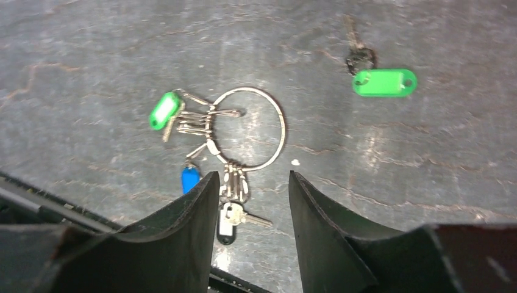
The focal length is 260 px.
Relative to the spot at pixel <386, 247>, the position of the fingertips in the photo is higher.
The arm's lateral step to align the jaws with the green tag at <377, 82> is 10.4 centimeters to the right.
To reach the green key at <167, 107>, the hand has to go left.
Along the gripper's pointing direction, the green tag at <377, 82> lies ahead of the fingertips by 9.9 centimeters.
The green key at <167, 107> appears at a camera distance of 28.3 centimeters.
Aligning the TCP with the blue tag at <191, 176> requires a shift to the left.
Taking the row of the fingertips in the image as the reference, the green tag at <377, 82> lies above it.
